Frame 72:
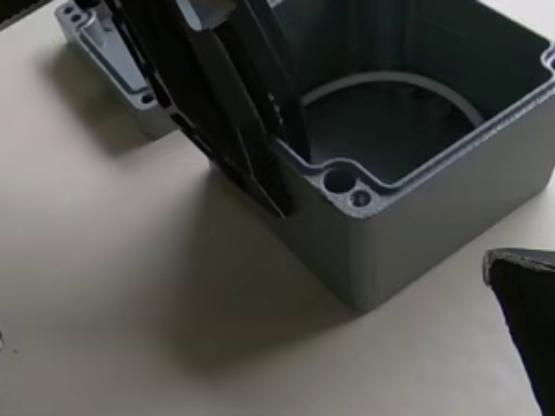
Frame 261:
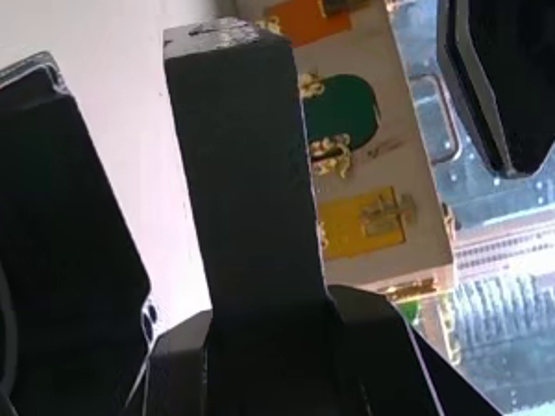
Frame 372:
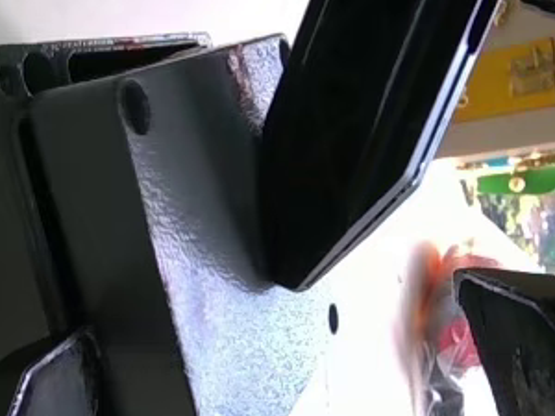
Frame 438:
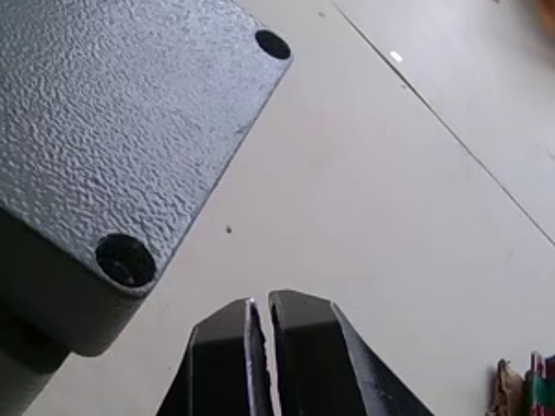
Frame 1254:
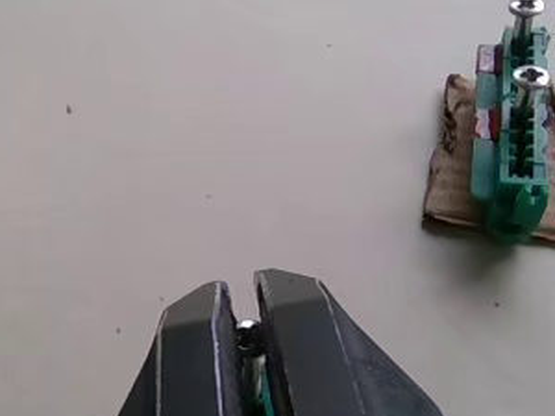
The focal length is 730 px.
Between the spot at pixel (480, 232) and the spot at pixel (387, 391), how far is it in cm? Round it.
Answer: 9 centimetres
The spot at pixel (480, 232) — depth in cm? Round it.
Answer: 15 centimetres
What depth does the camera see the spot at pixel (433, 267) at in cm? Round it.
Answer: 14 centimetres
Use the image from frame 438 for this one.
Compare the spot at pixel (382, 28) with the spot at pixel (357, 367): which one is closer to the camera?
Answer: the spot at pixel (357, 367)
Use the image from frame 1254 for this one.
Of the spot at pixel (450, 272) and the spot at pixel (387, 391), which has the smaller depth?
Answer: the spot at pixel (387, 391)
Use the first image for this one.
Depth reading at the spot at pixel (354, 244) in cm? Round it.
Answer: 18 centimetres
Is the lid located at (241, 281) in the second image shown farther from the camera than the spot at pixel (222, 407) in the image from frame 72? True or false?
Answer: false
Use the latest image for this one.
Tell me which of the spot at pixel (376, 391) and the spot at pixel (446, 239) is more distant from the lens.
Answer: the spot at pixel (446, 239)
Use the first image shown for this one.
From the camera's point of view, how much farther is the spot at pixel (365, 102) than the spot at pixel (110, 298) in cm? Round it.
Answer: 3 centimetres
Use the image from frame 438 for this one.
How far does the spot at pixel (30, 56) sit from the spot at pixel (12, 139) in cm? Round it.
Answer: 2 centimetres
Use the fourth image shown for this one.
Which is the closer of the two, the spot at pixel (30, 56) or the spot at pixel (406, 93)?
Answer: the spot at pixel (30, 56)
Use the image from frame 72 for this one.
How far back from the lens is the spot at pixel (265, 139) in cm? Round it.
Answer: 19 centimetres
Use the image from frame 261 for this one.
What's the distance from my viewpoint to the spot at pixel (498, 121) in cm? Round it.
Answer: 15 centimetres
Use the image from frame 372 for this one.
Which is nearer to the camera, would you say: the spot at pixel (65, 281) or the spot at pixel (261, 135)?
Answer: the spot at pixel (65, 281)
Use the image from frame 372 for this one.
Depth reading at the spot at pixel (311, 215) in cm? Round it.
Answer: 13 centimetres
